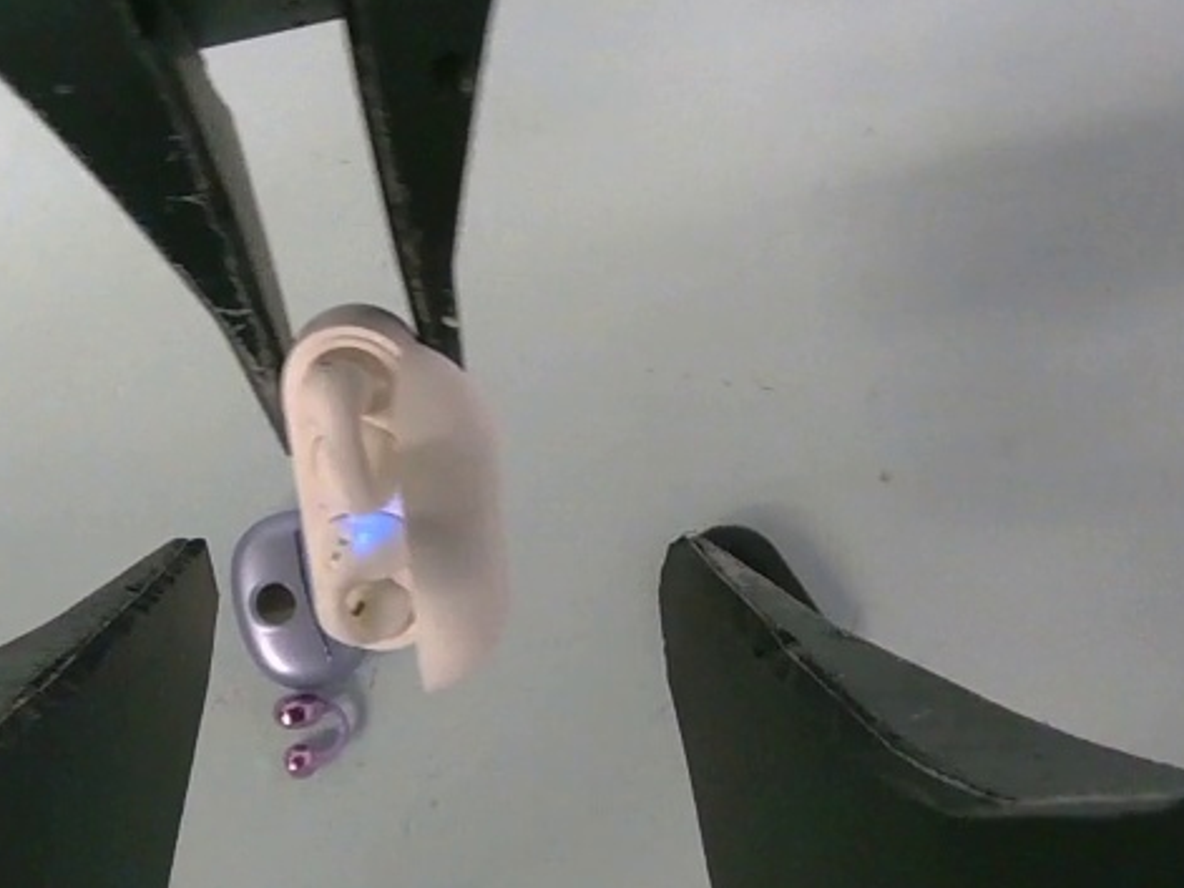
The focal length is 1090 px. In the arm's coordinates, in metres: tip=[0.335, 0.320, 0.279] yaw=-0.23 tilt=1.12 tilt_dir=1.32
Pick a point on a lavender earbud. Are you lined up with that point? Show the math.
Lavender earbud: at (302, 708)
Going straight down, the gripper lands at: (430, 581)
Offset right in the image ≈ -0.037 m
Offset up in the image ≈ -0.023 m
Image right, in the arm's axes = (cos(yaw), sin(yaw)) = (cos(-0.23), sin(-0.23)) = (0.974, -0.228)
Image up, in the arm's axes = (-sin(yaw), cos(yaw)) = (0.228, 0.974)
Move = offset right × image right + offset up × image up = -0.037 × (0.974, -0.228) + (-0.023) × (0.228, 0.974) = (-0.041, -0.014) m
Goal = tip + move = (0.335, 0.320) + (-0.041, -0.014) = (0.294, 0.306) m
Distance to move = √((-0.041)² + (-0.014)²) = 0.043 m
Lined up (within 0.02 m)? 0.043 ≥ 0.02, so no
